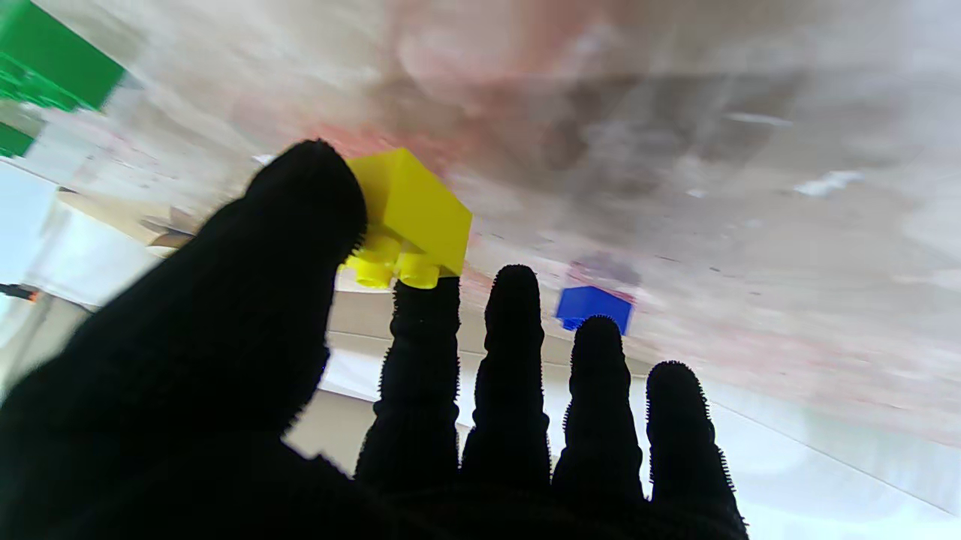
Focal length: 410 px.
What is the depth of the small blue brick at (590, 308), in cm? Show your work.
True size ≈ 4.1 cm
Edges: (558, 306), (629, 312)
Size in pixels = sqrt((629 - 558)^2 + (312 - 306)^2) = 71 px
Depth = focal length * true size / size in pixels = 410 * 4.1 / 71 = 23.7 cm
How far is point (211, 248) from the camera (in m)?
0.059
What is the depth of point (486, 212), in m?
0.175
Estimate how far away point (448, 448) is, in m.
0.113
